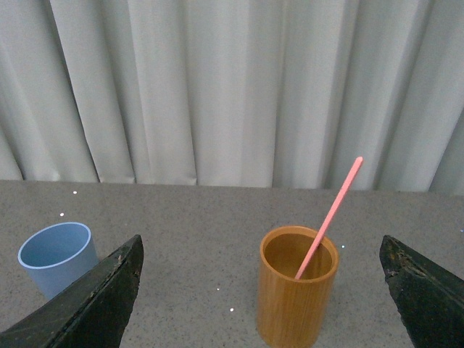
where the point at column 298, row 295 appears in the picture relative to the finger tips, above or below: below
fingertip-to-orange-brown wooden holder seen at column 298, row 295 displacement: right: 0.057 meters, down: 0.174 meters, forward: 0.112 meters
